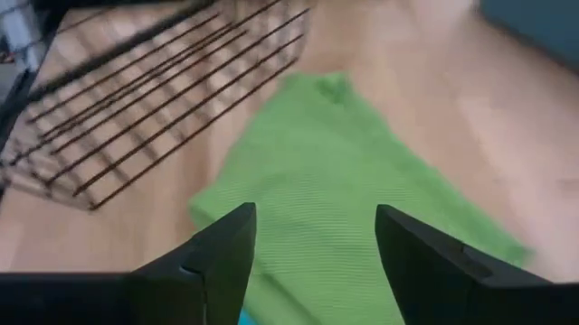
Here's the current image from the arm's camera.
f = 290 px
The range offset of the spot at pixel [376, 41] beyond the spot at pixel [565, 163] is 82 mm.
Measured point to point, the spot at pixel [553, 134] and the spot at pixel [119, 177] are 367 mm apart.
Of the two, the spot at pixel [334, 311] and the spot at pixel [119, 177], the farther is the spot at pixel [119, 177].
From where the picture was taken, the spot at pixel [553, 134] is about 249 mm away.
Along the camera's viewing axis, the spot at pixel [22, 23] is 294 mm out.
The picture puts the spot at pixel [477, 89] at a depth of 277 mm.
